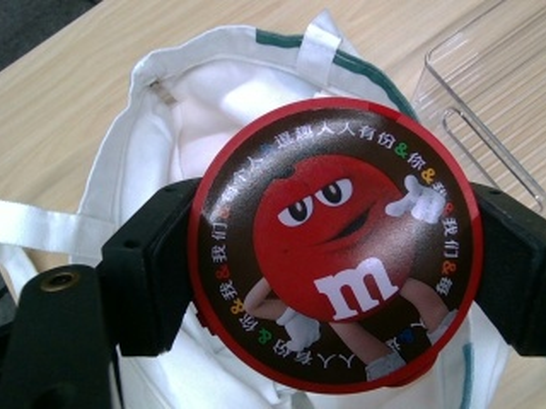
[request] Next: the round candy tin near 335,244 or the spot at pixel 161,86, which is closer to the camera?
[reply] I'd say the round candy tin near 335,244.
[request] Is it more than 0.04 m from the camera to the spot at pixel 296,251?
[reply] Yes
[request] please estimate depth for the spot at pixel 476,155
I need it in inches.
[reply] I'd say 11.2 in.
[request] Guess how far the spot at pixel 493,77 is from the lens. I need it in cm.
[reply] I'd say 29.1 cm.
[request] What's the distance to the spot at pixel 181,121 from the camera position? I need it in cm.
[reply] Around 31.1 cm.
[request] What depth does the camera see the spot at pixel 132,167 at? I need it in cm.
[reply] The spot at pixel 132,167 sits about 26.9 cm away.
